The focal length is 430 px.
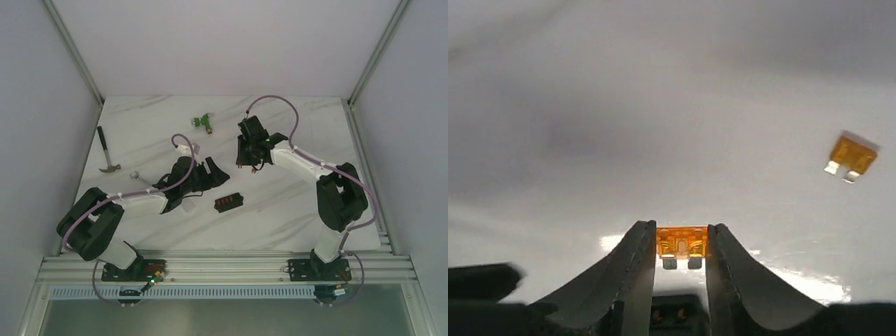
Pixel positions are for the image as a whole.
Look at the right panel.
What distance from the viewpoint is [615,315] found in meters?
0.071

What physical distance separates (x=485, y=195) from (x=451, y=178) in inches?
1.05

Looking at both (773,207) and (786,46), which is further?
(773,207)

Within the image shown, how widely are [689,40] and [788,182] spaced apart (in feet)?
0.282

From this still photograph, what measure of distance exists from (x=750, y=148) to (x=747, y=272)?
4.98 inches

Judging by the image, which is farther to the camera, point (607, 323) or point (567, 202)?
point (567, 202)

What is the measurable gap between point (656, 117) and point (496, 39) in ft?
0.331

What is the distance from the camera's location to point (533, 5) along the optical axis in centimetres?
22.7

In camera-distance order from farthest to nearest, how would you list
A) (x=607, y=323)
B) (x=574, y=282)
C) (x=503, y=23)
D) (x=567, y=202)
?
1. (x=567, y=202)
2. (x=503, y=23)
3. (x=574, y=282)
4. (x=607, y=323)

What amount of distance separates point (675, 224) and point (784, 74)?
0.101m

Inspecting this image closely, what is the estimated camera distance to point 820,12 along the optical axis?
0.187 metres

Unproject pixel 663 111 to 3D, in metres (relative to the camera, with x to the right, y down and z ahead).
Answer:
(-0.004, -0.030, 0.223)

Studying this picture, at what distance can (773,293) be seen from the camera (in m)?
0.083

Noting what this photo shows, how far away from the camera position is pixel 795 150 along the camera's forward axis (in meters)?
0.209

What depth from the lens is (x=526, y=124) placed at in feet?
0.824

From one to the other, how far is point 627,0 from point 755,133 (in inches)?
3.57

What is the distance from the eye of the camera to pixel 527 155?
0.258 meters

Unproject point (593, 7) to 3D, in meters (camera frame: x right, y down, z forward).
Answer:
(-0.039, -0.080, 0.218)

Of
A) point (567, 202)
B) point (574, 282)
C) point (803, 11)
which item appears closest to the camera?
point (574, 282)

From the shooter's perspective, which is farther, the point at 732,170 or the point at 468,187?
the point at 468,187

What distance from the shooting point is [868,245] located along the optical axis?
0.694 ft

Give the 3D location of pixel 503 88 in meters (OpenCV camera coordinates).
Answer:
(-0.096, -0.046, 0.249)

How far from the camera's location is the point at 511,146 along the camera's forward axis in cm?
25.9
